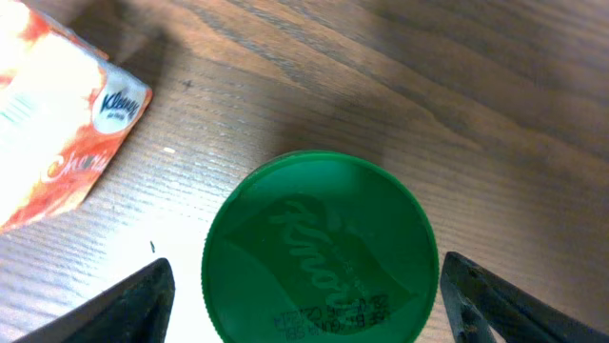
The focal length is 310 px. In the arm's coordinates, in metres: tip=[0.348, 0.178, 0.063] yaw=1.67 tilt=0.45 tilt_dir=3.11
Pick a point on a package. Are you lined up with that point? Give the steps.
Package: at (74, 101)
Spot straight below the gripper: (301, 283)
Gap right in the picture: about -0.081 m
Gap up in the picture: about 0.058 m
Picture right, in the arm's axes = (cos(yaw), sin(yaw)) = (cos(1.67), sin(1.67)) = (-0.099, 0.995)
Picture up, in the arm's axes = (-sin(yaw), cos(yaw)) = (-0.995, -0.099)
Move = gap right * picture right + gap up * picture up = -0.081 * (-0.099, 0.995) + 0.058 * (-0.995, -0.099) = (-0.050, -0.086) m
New position = tip + move = (0.348, 0.178) + (-0.050, -0.086) = (0.298, 0.092) m
Length of the move = sqrt((-0.050)^2 + (-0.086)^2) = 0.099 m
Lined up (within 0.02 m)? 0.099 >= 0.02, so no
